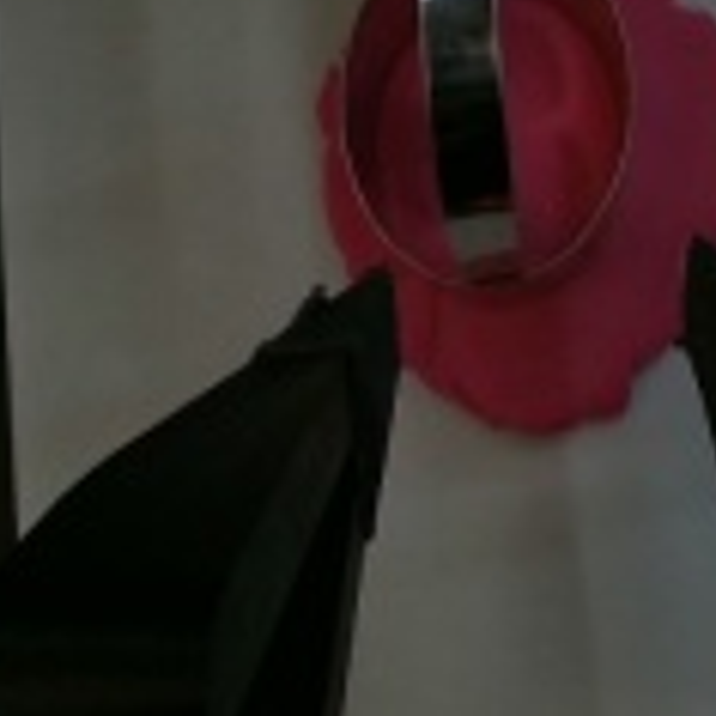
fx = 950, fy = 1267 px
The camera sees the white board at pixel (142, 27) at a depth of 24 cm.
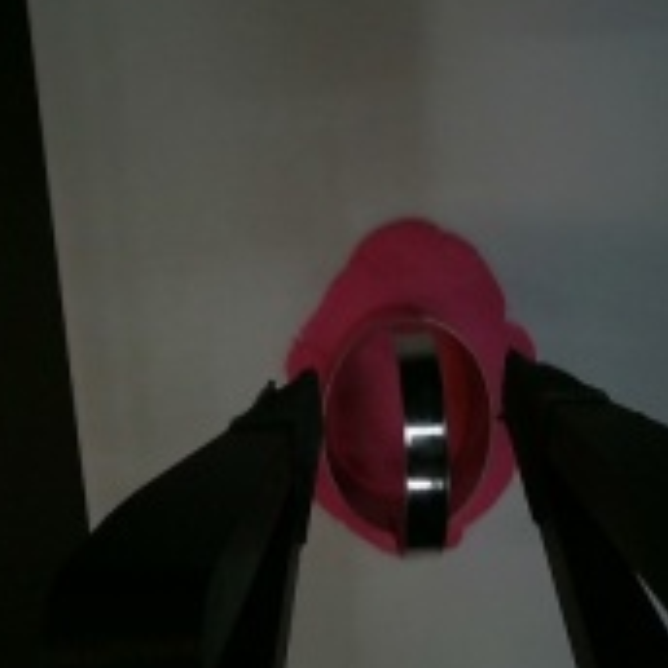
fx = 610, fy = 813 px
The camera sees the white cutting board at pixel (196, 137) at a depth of 22 cm.
